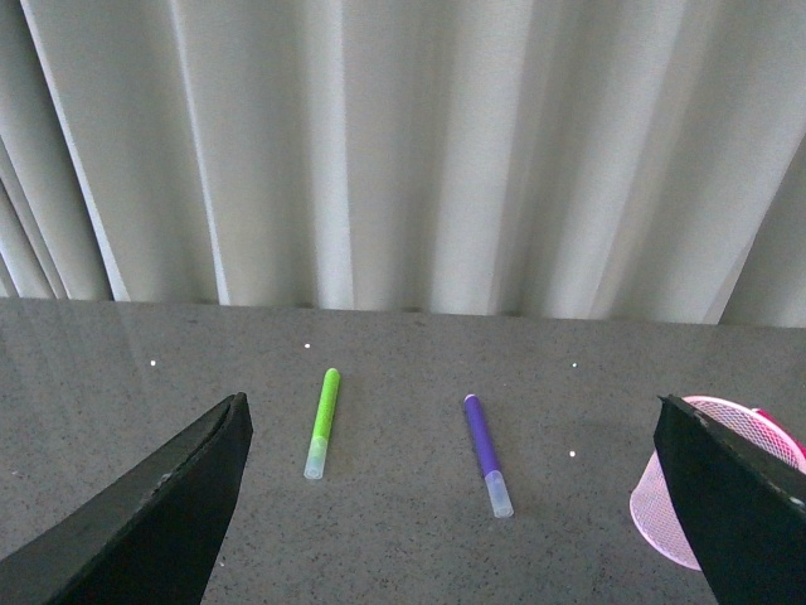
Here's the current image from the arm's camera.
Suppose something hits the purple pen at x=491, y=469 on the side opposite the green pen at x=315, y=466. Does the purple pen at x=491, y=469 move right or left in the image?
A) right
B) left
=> B
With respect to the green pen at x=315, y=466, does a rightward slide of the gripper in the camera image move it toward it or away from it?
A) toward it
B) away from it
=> B
